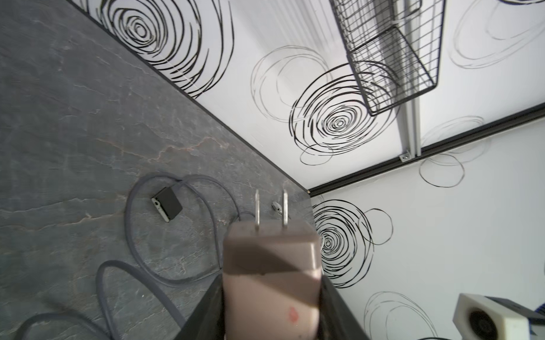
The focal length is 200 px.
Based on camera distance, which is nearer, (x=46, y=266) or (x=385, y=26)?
(x=46, y=266)

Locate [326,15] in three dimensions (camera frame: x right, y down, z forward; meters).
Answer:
(0.100, -0.269, 0.365)

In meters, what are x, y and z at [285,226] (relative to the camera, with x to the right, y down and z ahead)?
(0.006, 0.023, 0.085)

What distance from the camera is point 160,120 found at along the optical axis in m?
0.341

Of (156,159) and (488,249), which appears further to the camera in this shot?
(488,249)

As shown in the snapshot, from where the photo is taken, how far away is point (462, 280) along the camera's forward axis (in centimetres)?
55.5

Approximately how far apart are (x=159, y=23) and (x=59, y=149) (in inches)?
10.20

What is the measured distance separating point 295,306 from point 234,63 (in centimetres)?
44.0

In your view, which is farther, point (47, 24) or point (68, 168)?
point (47, 24)

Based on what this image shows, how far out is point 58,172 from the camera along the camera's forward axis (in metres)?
0.210

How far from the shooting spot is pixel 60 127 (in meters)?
0.223

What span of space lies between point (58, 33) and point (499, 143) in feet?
3.500

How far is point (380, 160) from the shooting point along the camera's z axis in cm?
76.5

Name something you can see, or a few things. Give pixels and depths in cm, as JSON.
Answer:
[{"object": "rose-coloured wall charger", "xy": [270, 259], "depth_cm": 7.7}]

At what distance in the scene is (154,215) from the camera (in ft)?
0.914

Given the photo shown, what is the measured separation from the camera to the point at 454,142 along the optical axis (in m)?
0.673

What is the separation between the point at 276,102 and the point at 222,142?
0.171m

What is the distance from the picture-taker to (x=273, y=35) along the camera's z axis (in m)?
0.386
